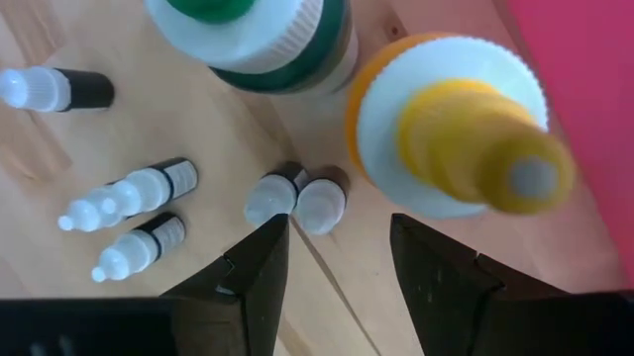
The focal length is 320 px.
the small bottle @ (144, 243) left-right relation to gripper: left
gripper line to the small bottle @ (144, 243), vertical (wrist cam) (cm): 2 down
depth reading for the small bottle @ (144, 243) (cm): 14
